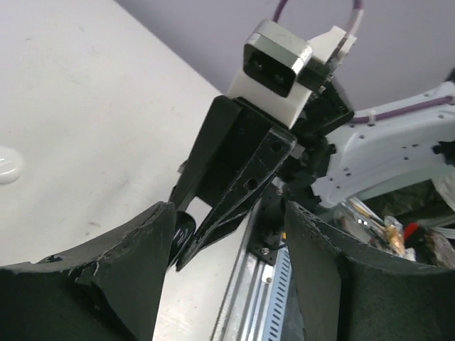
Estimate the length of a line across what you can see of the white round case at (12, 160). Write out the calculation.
Real size ≈ 4.4 cm
Endpoints: (12, 148), (12, 182)
Size in pixels = 182 - 148 = 34 px
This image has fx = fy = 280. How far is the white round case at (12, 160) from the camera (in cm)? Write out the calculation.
Distance = focal length × real size / size in pixels = 280 × 4.4 / 34 = 36.2 cm
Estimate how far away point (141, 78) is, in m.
0.594
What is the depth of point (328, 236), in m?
0.094
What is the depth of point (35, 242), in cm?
34.0
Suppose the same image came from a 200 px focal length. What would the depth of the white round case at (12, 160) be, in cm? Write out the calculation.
Distance = focal length × real size / size in pixels = 200 × 4.4 / 34 = 25.9 cm
